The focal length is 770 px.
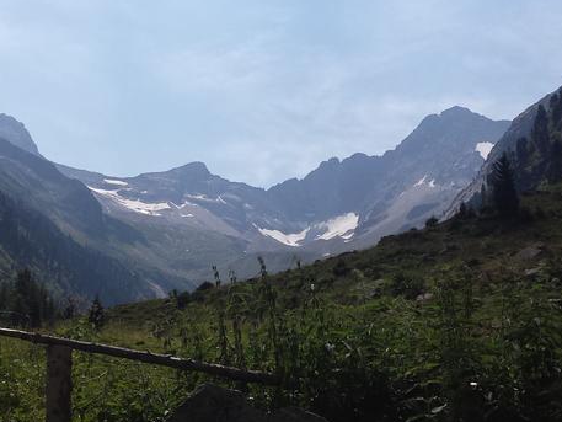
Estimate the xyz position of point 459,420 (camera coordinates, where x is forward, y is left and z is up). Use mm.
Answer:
(7199, -1578, -1868)

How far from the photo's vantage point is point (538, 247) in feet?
169

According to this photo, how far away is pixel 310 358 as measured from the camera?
870cm

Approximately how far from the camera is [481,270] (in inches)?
1766

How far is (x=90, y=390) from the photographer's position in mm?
8448

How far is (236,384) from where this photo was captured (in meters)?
8.72

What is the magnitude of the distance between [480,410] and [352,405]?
1496 millimetres

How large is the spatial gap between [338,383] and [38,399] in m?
4.19

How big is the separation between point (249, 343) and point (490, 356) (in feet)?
10.3

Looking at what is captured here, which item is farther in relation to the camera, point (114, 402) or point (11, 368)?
point (11, 368)

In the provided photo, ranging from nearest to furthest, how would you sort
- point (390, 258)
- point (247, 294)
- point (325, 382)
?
point (325, 382)
point (247, 294)
point (390, 258)

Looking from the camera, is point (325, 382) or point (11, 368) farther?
point (11, 368)

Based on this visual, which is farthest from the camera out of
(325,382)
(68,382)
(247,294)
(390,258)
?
(390,258)

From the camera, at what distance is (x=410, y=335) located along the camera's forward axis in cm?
856

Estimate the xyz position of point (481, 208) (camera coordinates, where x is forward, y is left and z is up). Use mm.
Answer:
(74520, -18639, 314)

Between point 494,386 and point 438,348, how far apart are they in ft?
2.19

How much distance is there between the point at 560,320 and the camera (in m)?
7.81

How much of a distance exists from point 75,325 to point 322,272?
53438 millimetres

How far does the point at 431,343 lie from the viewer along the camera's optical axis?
8.12 meters

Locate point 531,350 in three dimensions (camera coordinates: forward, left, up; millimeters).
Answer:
(7762, -2392, -1329)

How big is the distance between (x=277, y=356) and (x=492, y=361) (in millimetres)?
2342

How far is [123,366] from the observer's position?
917cm
